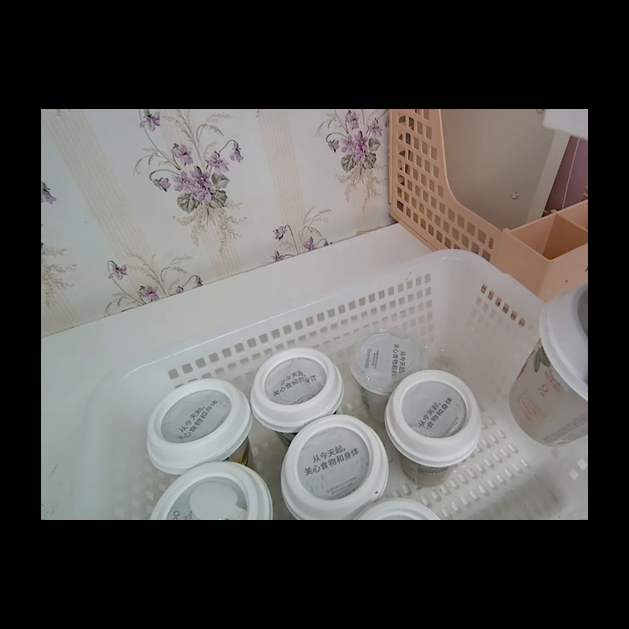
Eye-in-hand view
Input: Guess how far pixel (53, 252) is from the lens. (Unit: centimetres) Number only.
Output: 51.4
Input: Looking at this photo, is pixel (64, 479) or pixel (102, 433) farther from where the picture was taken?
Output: pixel (64, 479)
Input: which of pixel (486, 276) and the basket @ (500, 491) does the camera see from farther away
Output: pixel (486, 276)
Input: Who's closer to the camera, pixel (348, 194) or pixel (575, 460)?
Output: pixel (575, 460)
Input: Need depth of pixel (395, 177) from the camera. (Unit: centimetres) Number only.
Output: 59.2
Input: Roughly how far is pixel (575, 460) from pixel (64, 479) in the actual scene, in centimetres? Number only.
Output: 44.4
